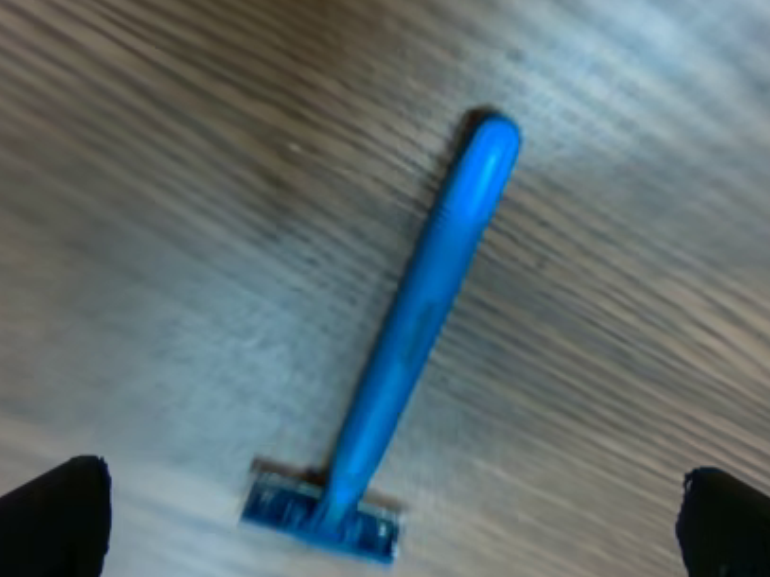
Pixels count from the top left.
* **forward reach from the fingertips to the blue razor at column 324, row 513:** 0.04 meters
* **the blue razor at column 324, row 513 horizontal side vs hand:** left
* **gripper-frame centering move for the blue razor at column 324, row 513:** left: 0.02 meters, down: 0.05 meters
